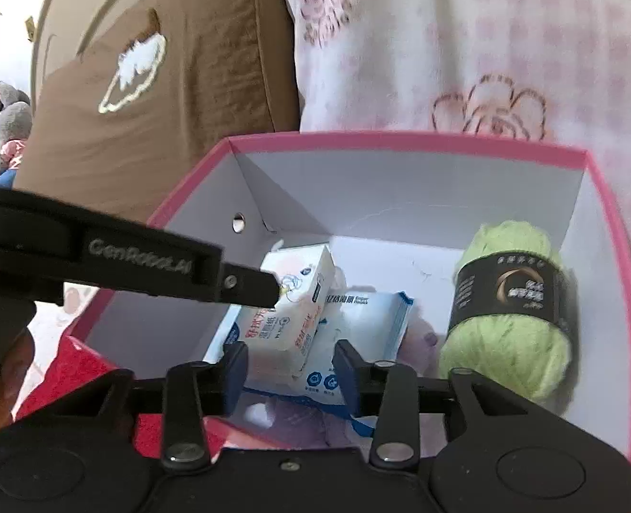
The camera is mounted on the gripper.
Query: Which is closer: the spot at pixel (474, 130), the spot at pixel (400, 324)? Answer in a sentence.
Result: Comparing the spot at pixel (474, 130) and the spot at pixel (400, 324), the smaller distance from the camera belongs to the spot at pixel (400, 324).
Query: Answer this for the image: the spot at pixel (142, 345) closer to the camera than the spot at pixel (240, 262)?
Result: Yes
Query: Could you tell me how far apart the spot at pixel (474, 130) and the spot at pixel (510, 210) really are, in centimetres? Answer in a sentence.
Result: The spot at pixel (474, 130) and the spot at pixel (510, 210) are 6.5 cm apart.
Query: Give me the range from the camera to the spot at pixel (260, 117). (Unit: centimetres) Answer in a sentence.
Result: The camera is separated from the spot at pixel (260, 117) by 32.9 cm.
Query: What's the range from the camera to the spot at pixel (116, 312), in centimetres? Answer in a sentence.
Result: The estimated depth of the spot at pixel (116, 312) from the camera is 20.1 cm.
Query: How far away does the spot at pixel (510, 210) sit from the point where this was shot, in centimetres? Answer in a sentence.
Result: From the lens, the spot at pixel (510, 210) is about 23.3 cm away.
